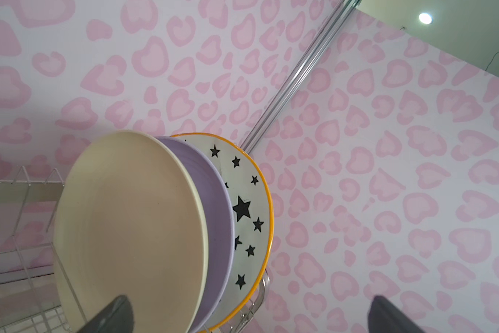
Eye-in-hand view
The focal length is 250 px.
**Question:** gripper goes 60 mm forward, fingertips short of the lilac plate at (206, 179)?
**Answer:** yes

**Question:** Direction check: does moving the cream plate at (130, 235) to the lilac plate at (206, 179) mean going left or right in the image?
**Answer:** right

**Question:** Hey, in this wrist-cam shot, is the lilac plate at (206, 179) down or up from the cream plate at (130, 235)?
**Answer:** up

